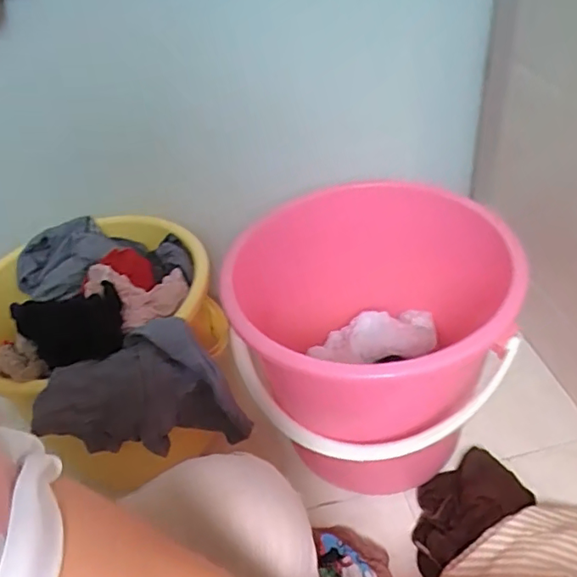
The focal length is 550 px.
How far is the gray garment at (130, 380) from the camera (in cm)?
64.0
